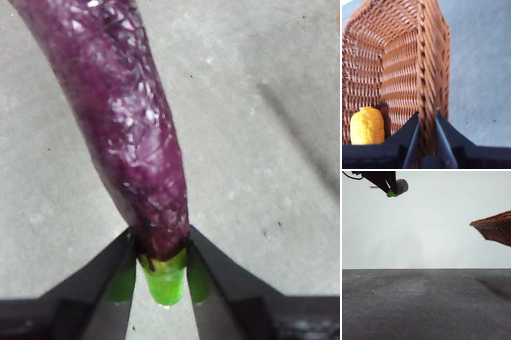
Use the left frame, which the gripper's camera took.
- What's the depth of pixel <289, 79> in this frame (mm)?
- 495 mm from the camera.
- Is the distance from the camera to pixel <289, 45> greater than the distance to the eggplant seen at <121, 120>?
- yes
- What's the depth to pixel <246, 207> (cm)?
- It's roughly 41.9 cm from the lens.
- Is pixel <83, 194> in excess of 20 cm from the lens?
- yes
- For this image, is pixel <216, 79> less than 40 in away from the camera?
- yes
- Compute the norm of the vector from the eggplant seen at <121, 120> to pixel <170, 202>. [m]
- My estimate is 0.029 m.
